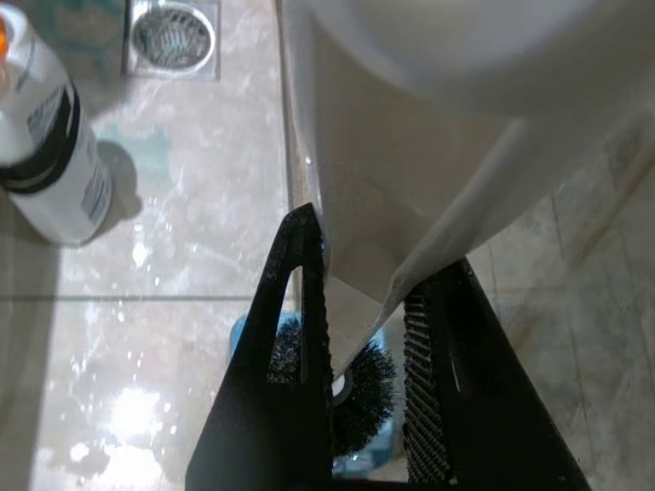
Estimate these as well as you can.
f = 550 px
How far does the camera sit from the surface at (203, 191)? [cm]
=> 54.5 cm
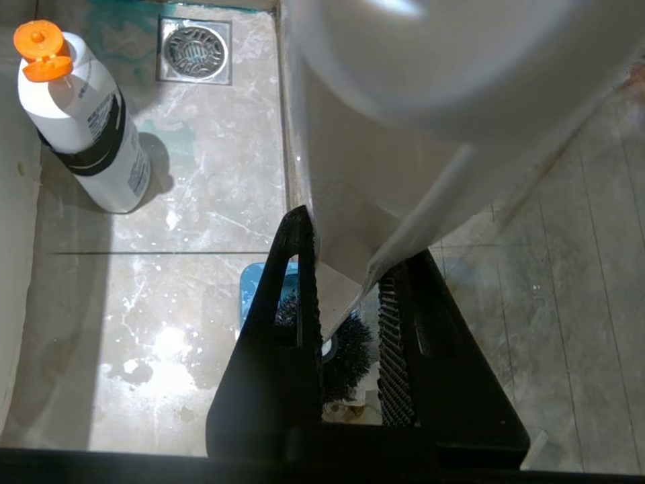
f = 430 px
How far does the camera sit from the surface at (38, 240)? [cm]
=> 49.8 cm
